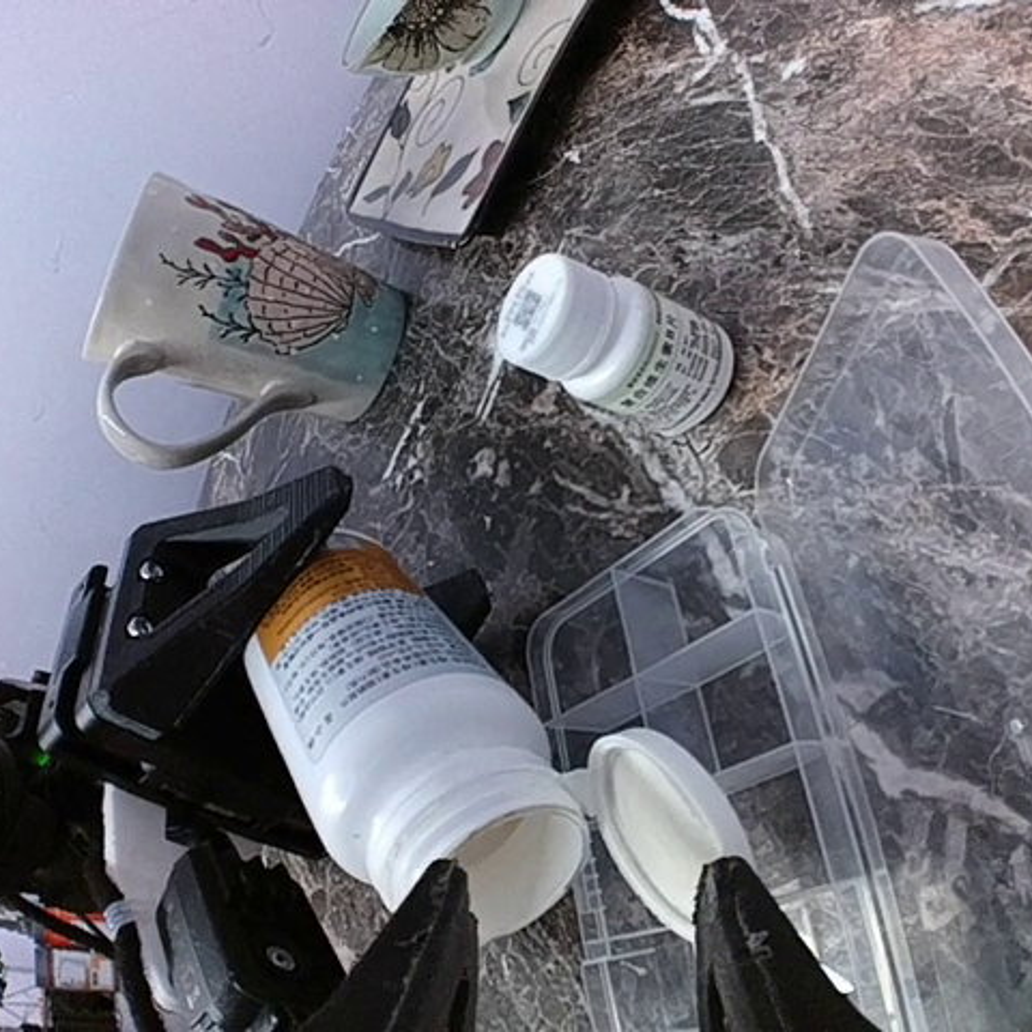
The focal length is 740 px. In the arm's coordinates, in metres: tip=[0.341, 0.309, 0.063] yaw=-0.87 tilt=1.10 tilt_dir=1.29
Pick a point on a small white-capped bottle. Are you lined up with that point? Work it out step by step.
Small white-capped bottle: at (620, 345)
Spot straight below the gripper: (693, 877)
Gap right in the picture: about -0.009 m
Gap up in the picture: about 0.104 m
Picture right, in the arm's axes = (cos(yaw), sin(yaw)) = (cos(-0.87), sin(-0.87)) = (0.645, -0.764)
Picture up, in the arm's axes = (-sin(yaw), cos(yaw)) = (0.764, 0.645)
Move = gap right * picture right + gap up * picture up = -0.009 * (0.645, -0.764) + 0.104 * (0.764, 0.645) = (0.074, 0.074) m
Goal = tip + move = (0.341, 0.309) + (0.074, 0.074) = (0.415, 0.383) m
Length of the move = sqrt(0.074^2 + 0.074^2) = 0.105 m
Lined up (within 0.02 m)? 0.105 >= 0.02, so no
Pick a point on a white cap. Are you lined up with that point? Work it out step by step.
White cap: at (557, 310)
Spot straight below the gripper: (693, 877)
Gap right in the picture: about -0.011 m
Gap up in the picture: about 0.105 m
Picture right, in the arm's axes = (cos(yaw), sin(yaw)) = (cos(-0.87), sin(-0.87)) = (0.645, -0.764)
Picture up, in the arm's axes = (-sin(yaw), cos(yaw)) = (0.764, 0.645)
Move = gap right * picture right + gap up * picture up = -0.011 * (0.645, -0.764) + 0.105 * (0.764, 0.645) = (0.073, 0.076) m
Goal = tip + move = (0.341, 0.309) + (0.073, 0.076) = (0.414, 0.385) m
Length of the move = sqrt(0.073^2 + 0.076^2) = 0.105 m
Lined up (within 0.02 m)? 0.105 >= 0.02, so no
